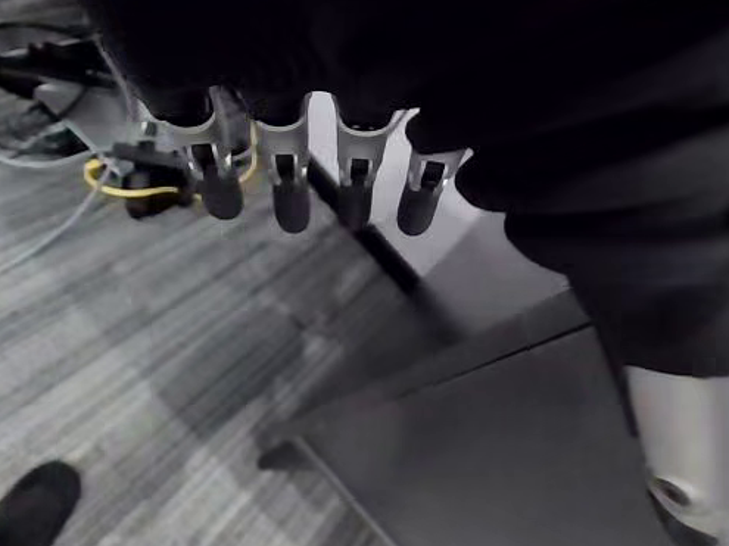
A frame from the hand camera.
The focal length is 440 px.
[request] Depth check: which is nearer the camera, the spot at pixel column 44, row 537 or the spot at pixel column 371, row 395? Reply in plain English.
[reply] The spot at pixel column 371, row 395.
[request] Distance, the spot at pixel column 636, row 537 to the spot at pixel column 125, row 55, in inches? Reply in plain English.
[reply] ~12.7 inches
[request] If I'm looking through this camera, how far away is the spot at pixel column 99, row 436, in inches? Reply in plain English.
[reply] 21.8 inches or so.
